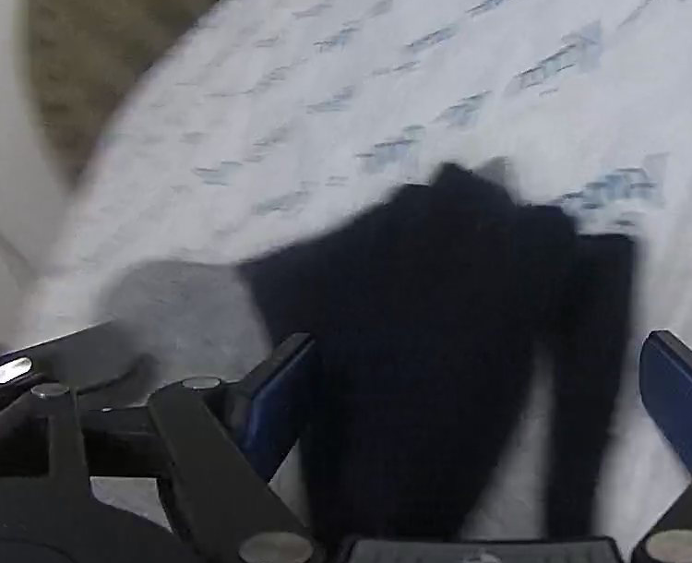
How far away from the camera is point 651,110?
17.2cm

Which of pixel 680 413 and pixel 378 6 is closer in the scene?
pixel 680 413

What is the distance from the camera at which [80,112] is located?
95.4cm

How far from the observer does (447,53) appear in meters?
0.285

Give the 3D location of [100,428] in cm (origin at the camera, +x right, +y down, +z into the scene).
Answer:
(-3.5, 2.1, 9.3)

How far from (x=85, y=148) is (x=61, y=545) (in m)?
1.011

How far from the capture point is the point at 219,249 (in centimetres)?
37.6

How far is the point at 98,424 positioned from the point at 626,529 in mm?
99

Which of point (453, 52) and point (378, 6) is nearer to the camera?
point (453, 52)

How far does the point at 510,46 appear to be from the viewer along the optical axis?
249 millimetres

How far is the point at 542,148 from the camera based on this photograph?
205 millimetres

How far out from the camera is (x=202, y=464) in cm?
8.0

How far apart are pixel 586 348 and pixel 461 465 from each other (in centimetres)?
3.7

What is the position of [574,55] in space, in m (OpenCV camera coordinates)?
(0.076, -0.075, 0.213)

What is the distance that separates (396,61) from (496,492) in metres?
0.237

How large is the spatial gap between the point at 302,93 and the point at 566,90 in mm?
218

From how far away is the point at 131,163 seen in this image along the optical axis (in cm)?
67.9

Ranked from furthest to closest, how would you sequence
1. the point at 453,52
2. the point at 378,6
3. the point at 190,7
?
the point at 190,7, the point at 378,6, the point at 453,52

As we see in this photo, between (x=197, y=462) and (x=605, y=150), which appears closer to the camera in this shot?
(x=197, y=462)

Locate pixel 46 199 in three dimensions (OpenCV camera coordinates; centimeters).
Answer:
(-48.1, -11.3, 102.2)

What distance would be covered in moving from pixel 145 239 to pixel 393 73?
10.47 inches

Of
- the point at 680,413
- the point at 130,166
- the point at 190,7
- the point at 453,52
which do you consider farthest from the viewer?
the point at 190,7

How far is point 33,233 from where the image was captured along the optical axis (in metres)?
1.035
